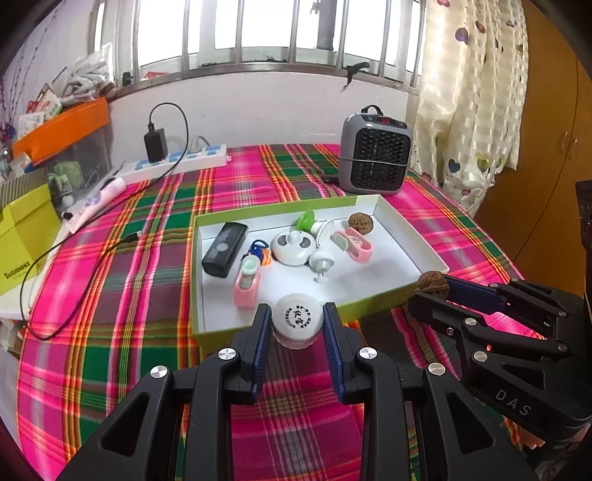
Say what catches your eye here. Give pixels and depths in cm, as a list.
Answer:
- plaid-clothed table (122, 281): 20.1 cm
- small white round-capped jar (297, 321): 10.7 cm
- shallow green-sided cardboard box (374, 300): 17.3 cm

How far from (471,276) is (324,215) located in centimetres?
21.9

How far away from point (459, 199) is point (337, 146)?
1.781 ft

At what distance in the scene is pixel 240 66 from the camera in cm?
44.5

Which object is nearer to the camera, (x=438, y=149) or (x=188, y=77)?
(x=188, y=77)

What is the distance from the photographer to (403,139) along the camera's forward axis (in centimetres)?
29.6

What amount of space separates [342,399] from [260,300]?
5.73 inches

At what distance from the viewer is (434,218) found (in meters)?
0.336

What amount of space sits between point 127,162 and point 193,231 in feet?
1.693

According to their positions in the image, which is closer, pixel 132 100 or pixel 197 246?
pixel 197 246

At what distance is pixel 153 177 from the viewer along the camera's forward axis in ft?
1.280

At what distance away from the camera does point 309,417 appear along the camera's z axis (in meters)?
0.127

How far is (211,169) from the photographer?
41.7cm

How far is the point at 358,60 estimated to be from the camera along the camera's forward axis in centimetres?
50.6

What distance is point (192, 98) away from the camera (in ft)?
1.517

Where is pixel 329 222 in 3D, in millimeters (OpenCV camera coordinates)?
(36, -19, 245)

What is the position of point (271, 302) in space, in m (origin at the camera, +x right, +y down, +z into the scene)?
(-0.022, 0.056, 0.200)

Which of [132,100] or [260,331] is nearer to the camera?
[260,331]
